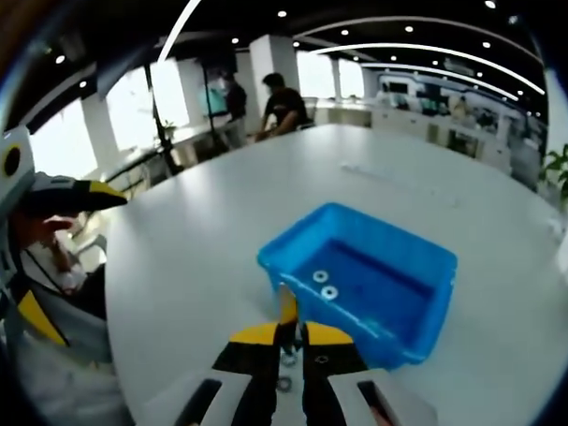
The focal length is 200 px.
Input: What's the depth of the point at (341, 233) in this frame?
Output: Approximately 0.243 m.
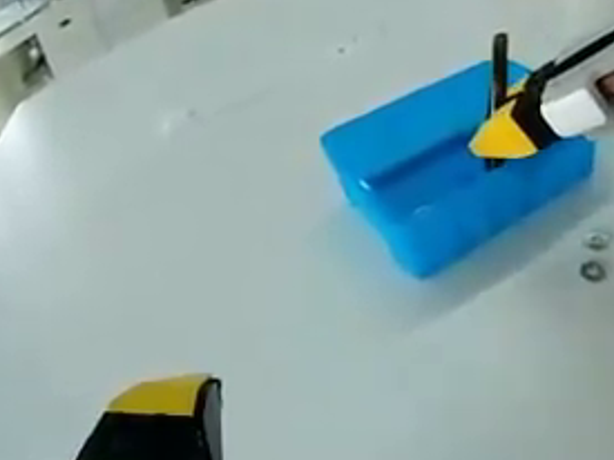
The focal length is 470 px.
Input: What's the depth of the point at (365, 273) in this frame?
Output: Approximately 0.312 m.
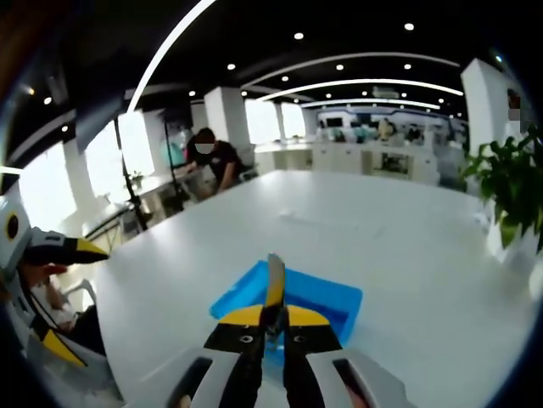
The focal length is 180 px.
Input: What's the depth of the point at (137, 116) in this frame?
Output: Approximately 2.382 m.
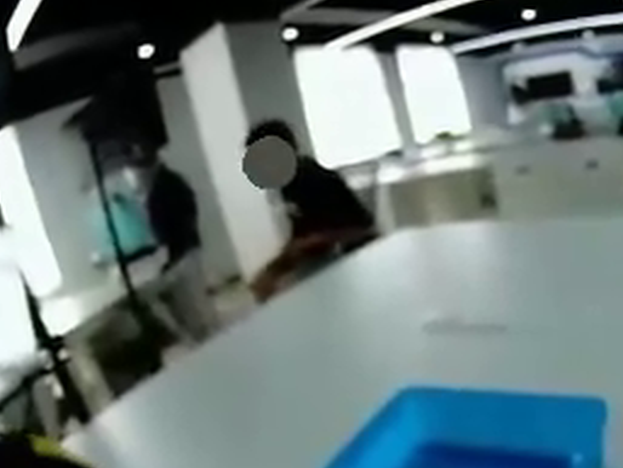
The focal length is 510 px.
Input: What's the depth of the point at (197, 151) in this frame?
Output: Approximately 4.134 m.
